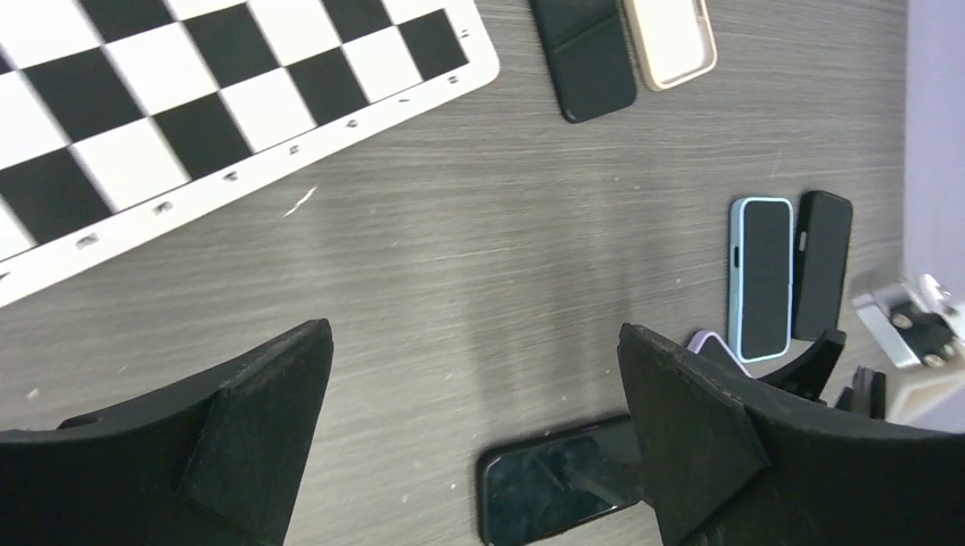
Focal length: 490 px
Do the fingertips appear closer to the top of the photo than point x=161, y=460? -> Yes.
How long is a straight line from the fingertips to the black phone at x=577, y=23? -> 12 in, roughly.
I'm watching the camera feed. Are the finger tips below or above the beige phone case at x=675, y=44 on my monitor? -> The finger tips appear below the beige phone case at x=675, y=44 in the frame.
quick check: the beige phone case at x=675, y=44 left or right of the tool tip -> For the beige phone case, it's right.
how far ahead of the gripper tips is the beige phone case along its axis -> Around 12 in forward.
